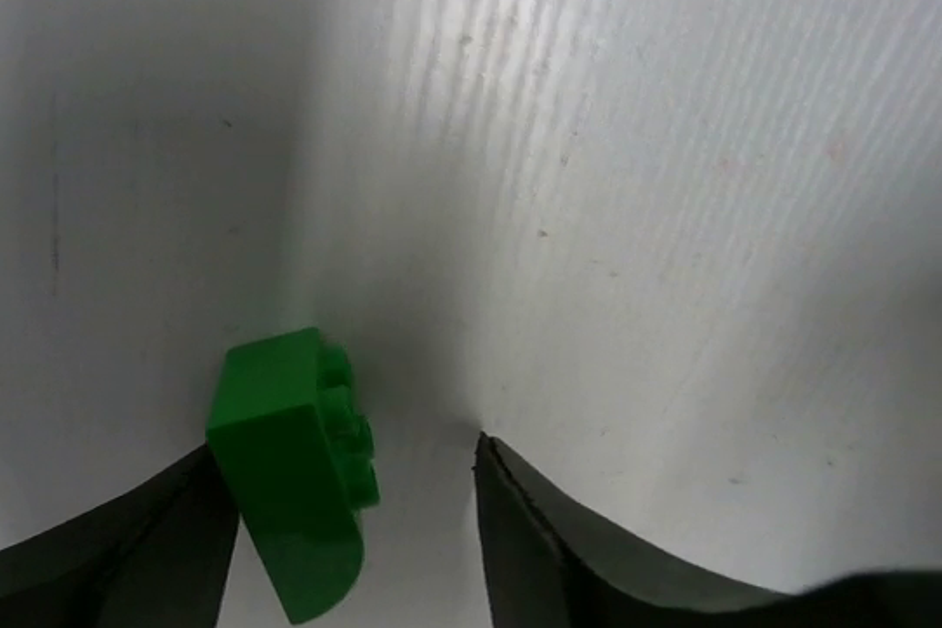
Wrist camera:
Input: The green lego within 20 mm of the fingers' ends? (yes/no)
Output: No
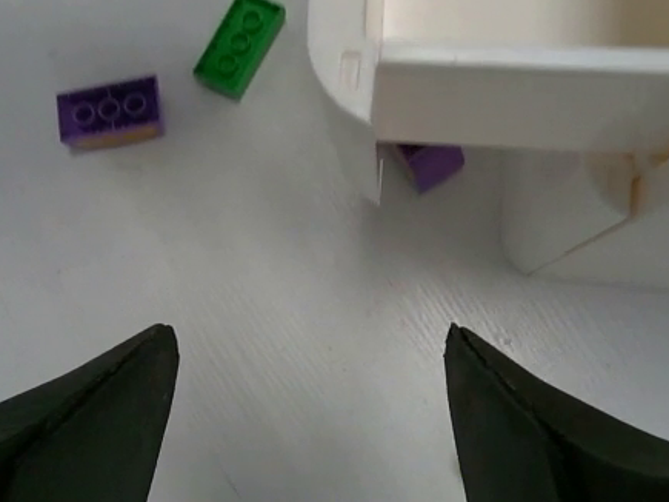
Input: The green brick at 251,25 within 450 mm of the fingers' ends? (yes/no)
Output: Yes
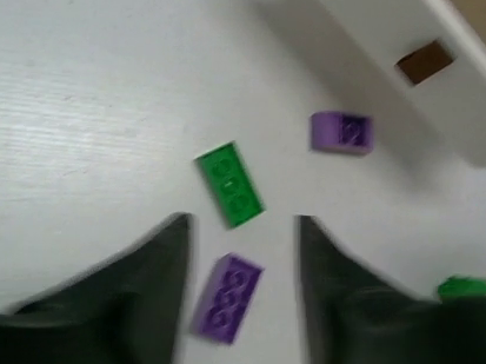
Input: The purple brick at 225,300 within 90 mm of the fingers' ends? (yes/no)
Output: No
